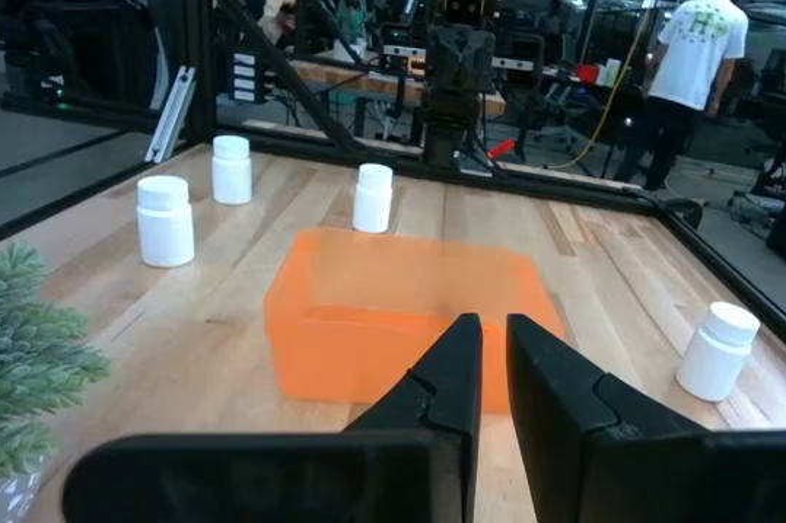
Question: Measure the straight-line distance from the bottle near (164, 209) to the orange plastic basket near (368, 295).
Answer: ~17.8 centimetres

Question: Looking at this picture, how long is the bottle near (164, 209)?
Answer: ~7.7 centimetres

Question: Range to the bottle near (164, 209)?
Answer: ~38.1 centimetres

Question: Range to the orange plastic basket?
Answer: ~39.8 centimetres

